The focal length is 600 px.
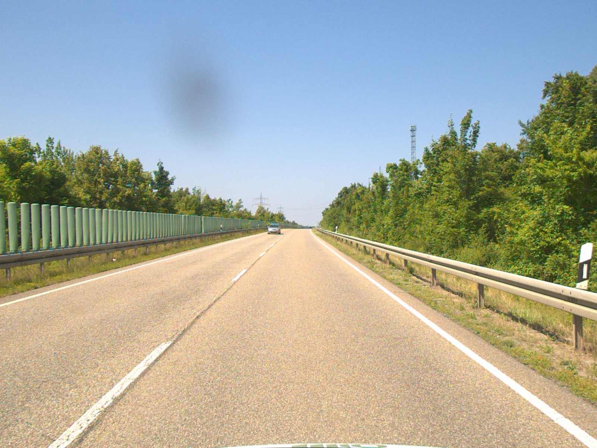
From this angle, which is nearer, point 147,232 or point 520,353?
point 520,353

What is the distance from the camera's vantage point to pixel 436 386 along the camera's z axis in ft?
18.9

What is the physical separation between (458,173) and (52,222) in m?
17.4

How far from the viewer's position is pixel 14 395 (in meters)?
5.35

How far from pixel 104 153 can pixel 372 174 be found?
31422 millimetres

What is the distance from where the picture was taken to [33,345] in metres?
7.57

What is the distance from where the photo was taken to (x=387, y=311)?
1077 centimetres

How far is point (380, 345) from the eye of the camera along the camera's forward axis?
25.2 ft

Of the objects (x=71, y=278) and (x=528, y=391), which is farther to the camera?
(x=71, y=278)

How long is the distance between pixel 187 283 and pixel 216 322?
6008mm

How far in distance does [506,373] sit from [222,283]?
9.80 m

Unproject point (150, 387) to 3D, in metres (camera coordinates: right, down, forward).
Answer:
(-1.37, 1.44, 5.63)

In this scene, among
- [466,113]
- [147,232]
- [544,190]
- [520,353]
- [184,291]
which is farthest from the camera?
[147,232]

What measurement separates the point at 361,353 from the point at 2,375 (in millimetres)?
3899

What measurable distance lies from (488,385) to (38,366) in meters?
4.65

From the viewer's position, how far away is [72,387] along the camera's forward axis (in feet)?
18.5

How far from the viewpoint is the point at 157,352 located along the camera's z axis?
712cm

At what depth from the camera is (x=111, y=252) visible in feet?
75.8

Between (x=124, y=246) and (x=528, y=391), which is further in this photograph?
(x=124, y=246)

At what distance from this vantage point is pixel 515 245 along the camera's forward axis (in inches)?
768

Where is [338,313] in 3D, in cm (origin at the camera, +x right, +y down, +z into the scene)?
(69, 147, 1041)

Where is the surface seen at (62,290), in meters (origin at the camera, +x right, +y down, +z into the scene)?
(-5.31, 1.42, 13.66)

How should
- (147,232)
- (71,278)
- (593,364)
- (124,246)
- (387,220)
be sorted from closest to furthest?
(593,364) < (71,278) < (124,246) < (147,232) < (387,220)
